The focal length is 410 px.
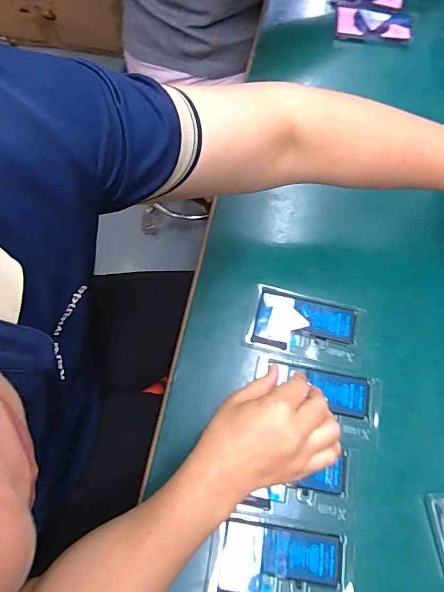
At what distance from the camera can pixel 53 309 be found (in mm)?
279

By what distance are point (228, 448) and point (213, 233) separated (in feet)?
0.847

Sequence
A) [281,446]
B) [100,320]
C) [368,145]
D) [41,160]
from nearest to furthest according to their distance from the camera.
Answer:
[41,160] → [281,446] → [368,145] → [100,320]

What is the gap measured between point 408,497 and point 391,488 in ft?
0.052

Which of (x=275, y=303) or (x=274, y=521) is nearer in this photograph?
(x=274, y=521)

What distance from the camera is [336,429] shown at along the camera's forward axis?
13.64 inches

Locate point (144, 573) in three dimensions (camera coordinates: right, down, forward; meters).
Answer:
(-0.059, 0.210, 0.308)

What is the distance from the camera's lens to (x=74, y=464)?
0.398m

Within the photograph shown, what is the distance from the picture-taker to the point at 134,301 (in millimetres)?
669

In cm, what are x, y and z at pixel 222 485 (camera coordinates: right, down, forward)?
(0.0, 14.8, 31.7)

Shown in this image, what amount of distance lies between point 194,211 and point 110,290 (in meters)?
0.586

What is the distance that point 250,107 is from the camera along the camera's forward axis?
0.317 metres

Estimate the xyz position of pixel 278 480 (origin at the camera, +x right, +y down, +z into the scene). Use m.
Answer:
(0.046, 0.150, 0.331)

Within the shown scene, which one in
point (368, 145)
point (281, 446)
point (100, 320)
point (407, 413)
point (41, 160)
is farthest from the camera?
point (100, 320)

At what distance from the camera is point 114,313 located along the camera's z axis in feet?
2.164

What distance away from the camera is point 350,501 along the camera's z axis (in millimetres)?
379

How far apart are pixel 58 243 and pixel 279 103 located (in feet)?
0.688

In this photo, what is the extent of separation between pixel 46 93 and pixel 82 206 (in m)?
0.063

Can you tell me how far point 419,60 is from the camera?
1.995 ft

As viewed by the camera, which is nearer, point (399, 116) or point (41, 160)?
point (41, 160)

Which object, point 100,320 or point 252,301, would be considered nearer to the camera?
point 252,301

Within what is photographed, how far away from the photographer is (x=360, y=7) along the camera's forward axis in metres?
0.633
